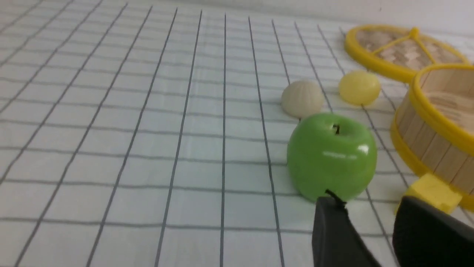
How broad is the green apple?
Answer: 3.0 in
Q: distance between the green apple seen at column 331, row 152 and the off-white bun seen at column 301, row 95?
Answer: 5.8 in
